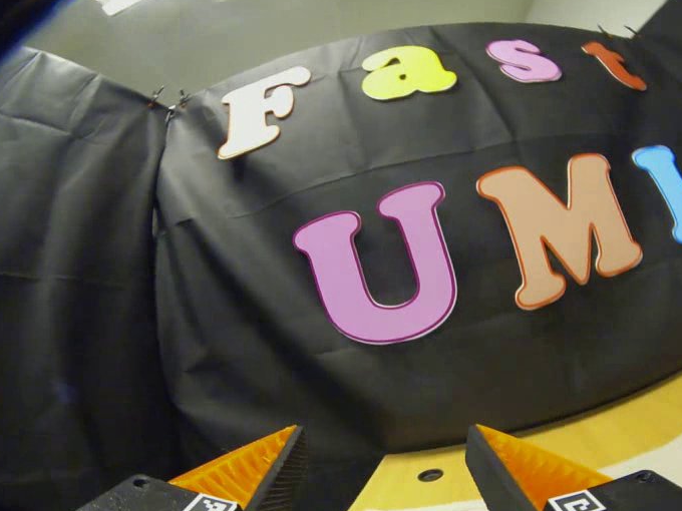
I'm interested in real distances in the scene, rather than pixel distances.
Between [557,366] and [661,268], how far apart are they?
1.103 feet

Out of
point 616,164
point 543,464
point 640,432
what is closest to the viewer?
point 543,464

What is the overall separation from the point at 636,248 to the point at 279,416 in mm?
888

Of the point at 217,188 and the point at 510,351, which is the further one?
the point at 217,188

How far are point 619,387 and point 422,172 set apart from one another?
26.73 inches

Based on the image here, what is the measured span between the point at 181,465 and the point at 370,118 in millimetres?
1032

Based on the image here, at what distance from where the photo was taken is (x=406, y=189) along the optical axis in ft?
2.041

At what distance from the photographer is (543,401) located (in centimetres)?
50.9

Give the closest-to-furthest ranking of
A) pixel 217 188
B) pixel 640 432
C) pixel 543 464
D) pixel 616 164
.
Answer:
pixel 543 464
pixel 640 432
pixel 616 164
pixel 217 188

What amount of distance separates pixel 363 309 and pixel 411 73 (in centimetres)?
65.2

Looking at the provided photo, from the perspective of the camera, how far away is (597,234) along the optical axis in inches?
19.22

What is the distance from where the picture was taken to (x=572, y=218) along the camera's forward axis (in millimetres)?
513

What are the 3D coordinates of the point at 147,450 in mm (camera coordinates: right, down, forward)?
(-473, 477, 508)

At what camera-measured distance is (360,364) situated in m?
0.609

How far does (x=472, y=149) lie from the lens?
1.996 feet

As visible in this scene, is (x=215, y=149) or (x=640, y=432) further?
(x=215, y=149)

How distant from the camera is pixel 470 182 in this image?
1.955ft

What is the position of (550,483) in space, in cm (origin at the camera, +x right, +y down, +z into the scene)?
(6.9, 8.8, 6.5)

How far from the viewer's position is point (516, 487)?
6.7cm

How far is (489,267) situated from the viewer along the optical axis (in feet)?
1.862

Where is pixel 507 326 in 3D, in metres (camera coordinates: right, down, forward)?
(0.320, 0.151, 0.543)

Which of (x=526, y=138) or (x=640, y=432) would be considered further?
(x=526, y=138)

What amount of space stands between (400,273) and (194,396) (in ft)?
1.943
